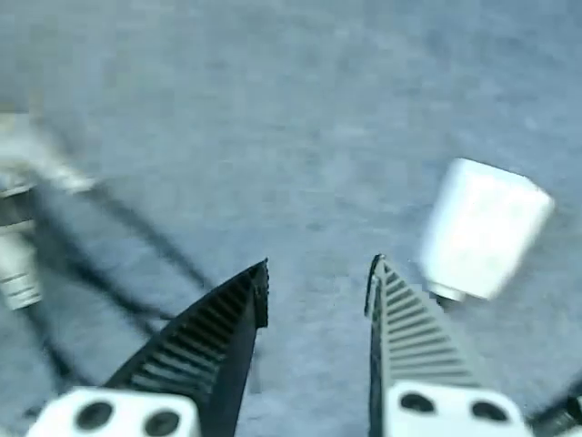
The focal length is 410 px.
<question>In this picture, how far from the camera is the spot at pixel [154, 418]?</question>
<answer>0.073 m.</answer>
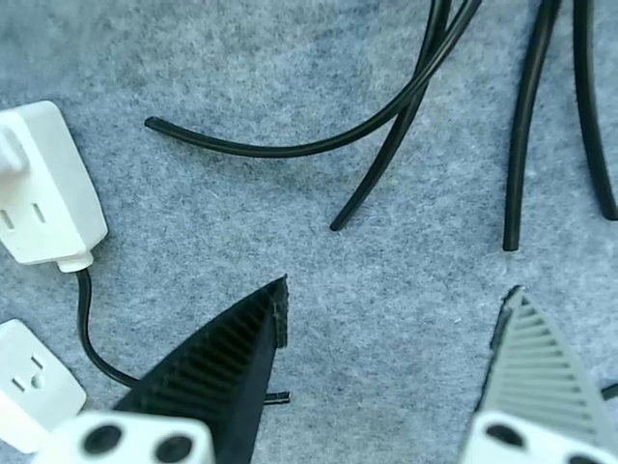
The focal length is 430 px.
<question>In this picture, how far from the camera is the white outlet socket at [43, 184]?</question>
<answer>0.142 m.</answer>
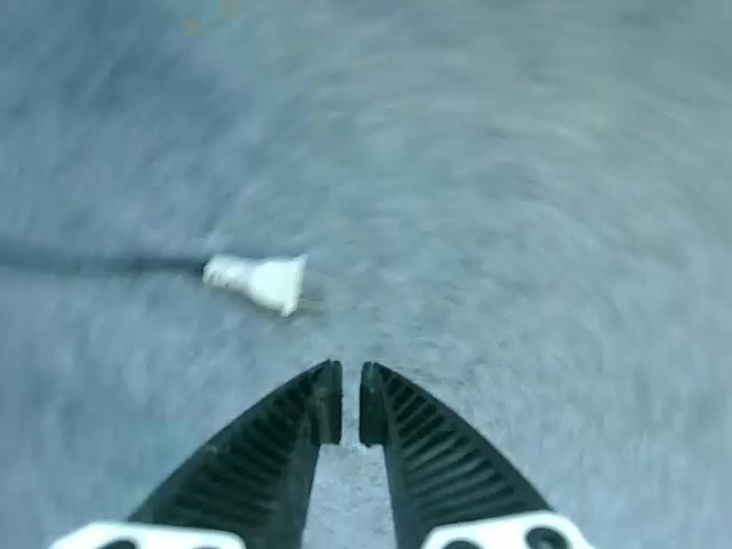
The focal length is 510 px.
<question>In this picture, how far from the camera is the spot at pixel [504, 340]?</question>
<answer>0.244 m.</answer>
